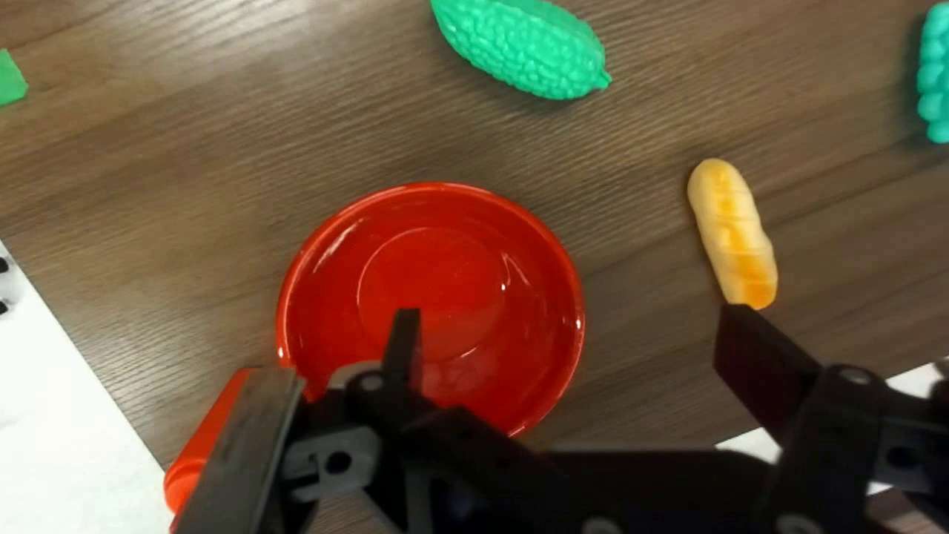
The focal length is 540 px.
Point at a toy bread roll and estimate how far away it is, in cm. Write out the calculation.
Location: (735, 236)
Opposite edges: (703, 160), (762, 308)
Size in the image = √((762 - 703)² + (308 - 160)²) = 159 px
Actual size ≈ 10.1 cm
Depth = focal length × actual size / size in the image = 540 × 10.1 / 159 = 34.3 cm
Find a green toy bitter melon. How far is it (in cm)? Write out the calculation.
Location: (527, 47)
Opposite edges: (455, 50), (604, 50)
Size in the image = 604 - 455 = 149 px
Actual size ≈ 7.4 cm
Depth = focal length × actual size / size in the image = 540 × 7.4 / 149 = 26.8 cm
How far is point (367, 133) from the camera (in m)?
0.306
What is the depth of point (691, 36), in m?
0.304
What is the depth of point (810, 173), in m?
0.337
